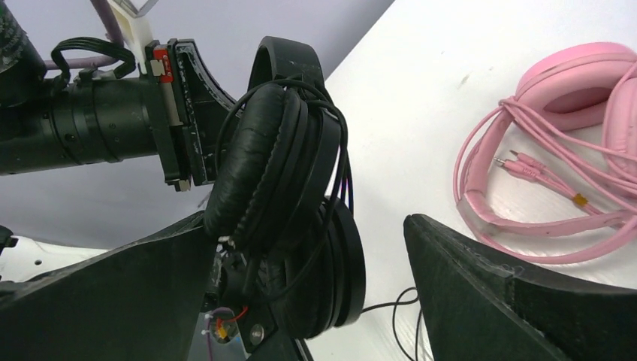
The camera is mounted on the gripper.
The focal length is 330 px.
Q: Measure the gap from the fingertips to the ear cup seen at (301, 310).
A: 4.0 cm
Q: I need to center on the pink headphones seen at (576, 92). Shift left or right?
A: right
Q: My fingers vs the small black headphones seen at (273, 218): how far apart, left to right?
A: left by 1.3 cm
Q: Along the gripper's pointing direction, how far is the fingertip plane from the pink headphones seen at (576, 92)?
A: 17.4 cm
